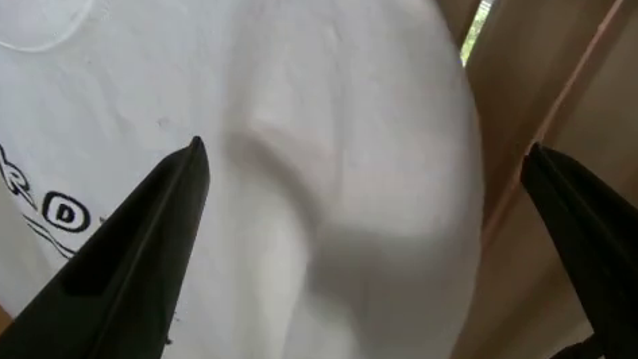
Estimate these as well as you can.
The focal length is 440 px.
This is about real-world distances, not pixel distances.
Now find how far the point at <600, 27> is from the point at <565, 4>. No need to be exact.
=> ~0.06m
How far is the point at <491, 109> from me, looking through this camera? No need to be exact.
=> ~0.73m
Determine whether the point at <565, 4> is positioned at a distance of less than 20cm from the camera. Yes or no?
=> No
